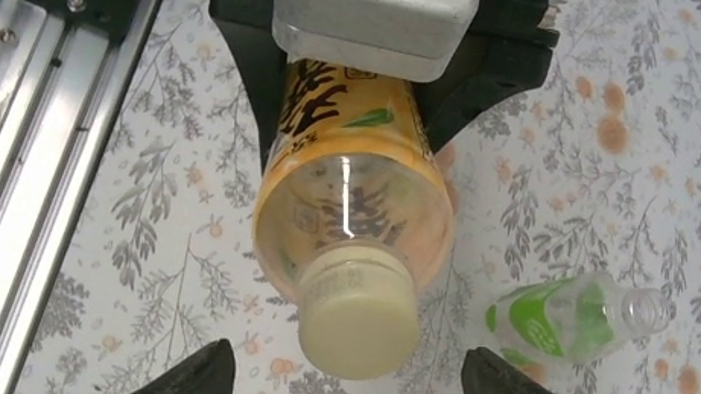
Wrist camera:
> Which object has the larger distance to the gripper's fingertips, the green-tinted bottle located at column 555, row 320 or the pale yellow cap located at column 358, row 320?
green-tinted bottle
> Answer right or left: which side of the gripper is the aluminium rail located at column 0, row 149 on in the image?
left
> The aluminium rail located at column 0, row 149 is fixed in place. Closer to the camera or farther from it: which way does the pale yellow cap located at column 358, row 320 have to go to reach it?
farther
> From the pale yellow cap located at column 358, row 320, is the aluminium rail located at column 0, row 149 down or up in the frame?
up
